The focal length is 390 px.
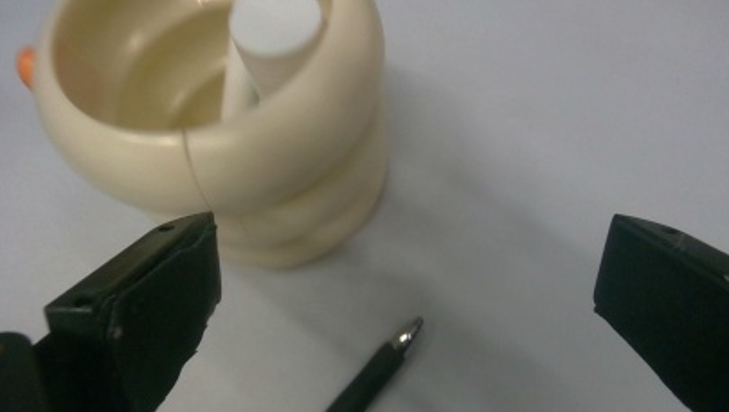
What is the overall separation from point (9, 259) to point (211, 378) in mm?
121

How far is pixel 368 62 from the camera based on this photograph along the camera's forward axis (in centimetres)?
10.6

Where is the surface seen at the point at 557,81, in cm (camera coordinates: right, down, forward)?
(10.3, -6.6, 20.8)

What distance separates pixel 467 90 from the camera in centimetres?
20.9

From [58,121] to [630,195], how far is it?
220mm

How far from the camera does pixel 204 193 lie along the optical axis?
3.92 inches

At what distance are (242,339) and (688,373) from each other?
0.153 metres

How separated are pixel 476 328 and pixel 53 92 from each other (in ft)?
0.540

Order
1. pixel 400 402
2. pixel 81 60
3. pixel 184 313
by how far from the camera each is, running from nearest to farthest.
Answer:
1. pixel 184 313
2. pixel 81 60
3. pixel 400 402

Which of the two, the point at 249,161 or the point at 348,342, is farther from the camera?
the point at 348,342

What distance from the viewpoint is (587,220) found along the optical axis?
17.9 cm

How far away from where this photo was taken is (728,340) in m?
0.062

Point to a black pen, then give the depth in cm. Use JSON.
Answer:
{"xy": [373, 373], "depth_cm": 15.6}

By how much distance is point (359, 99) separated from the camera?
0.347 ft

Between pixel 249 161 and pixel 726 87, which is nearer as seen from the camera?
pixel 249 161

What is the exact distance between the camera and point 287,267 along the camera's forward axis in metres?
0.180

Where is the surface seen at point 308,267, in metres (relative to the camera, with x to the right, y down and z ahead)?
(-0.026, 0.028, 0.179)

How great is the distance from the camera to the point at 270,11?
10.6cm
